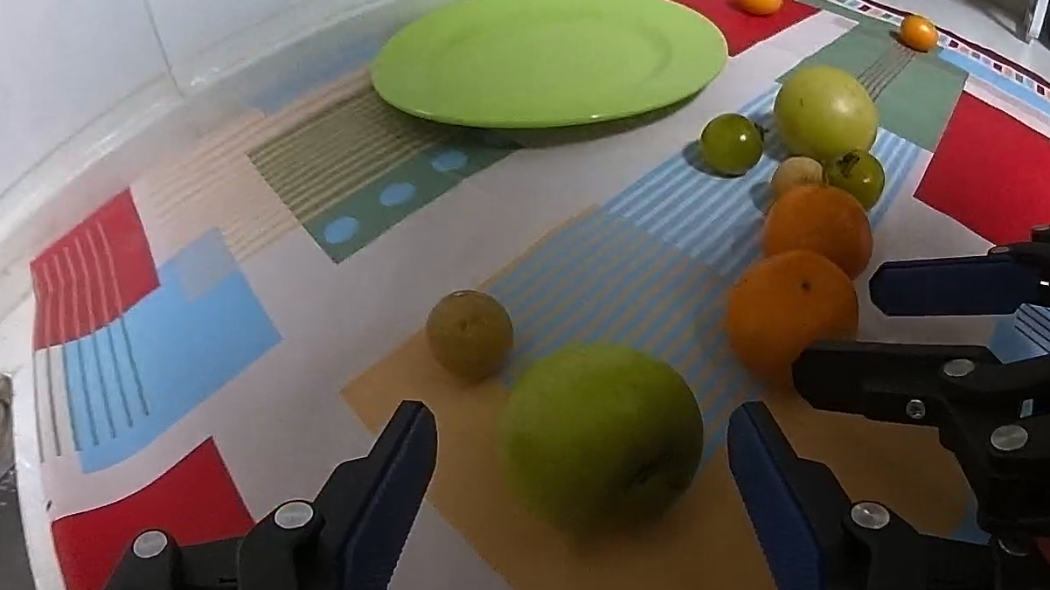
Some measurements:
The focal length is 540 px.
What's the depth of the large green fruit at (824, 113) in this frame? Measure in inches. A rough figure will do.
8 inches
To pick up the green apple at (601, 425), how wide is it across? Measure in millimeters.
47 millimeters
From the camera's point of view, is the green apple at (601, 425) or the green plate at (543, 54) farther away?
The green plate
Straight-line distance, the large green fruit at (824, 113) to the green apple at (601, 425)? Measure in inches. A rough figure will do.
7 inches
